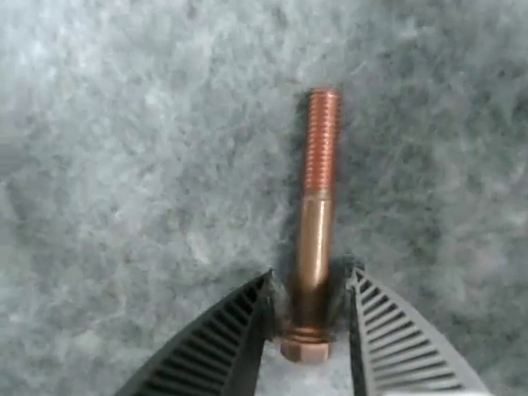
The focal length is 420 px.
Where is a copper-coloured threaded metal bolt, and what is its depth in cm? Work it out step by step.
Position in the image: (317, 206)
Edges: (303, 363), (333, 89)
Apparent size = √((333 - 303)² + (363 - 89)²) = 276 px
Physical size ≈ 7.3 cm
Distance = focal length · physical size / apparent size = 420 · 7.3 / 276 = 11.1 cm
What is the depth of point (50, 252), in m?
0.131
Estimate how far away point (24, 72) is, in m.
0.123
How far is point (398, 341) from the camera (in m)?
0.093
